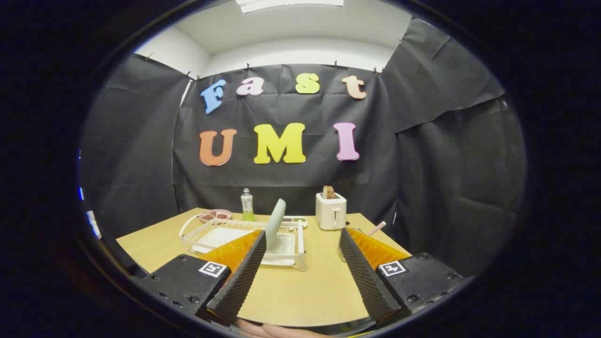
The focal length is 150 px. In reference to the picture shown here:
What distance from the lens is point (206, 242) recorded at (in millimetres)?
436

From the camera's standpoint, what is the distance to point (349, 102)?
1.02m

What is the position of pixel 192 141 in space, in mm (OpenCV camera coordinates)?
(-896, -294, 928)

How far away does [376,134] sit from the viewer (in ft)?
3.37

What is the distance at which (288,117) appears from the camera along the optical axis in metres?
0.99

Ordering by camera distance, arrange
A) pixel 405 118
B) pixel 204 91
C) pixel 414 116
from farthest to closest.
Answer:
pixel 204 91 → pixel 405 118 → pixel 414 116

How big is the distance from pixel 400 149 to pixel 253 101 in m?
1.18

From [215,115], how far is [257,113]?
0.36 metres

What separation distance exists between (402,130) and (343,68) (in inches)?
32.21

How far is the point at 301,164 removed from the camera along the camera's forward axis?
999 mm

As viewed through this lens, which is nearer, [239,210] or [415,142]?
[415,142]

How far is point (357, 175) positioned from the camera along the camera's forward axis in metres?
1.03

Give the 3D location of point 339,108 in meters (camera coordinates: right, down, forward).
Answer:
(0.260, -0.554, 1.016)

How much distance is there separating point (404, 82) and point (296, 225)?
1275 millimetres

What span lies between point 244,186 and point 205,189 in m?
0.32

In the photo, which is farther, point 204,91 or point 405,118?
point 204,91

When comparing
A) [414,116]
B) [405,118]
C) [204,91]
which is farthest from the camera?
[204,91]

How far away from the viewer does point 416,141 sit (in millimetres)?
756

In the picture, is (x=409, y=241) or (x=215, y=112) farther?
(x=215, y=112)

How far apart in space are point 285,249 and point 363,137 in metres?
0.95

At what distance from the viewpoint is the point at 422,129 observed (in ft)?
2.19

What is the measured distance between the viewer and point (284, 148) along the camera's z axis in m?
0.99

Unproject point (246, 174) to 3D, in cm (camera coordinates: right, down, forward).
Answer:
(-39.3, 1.2, 97.2)
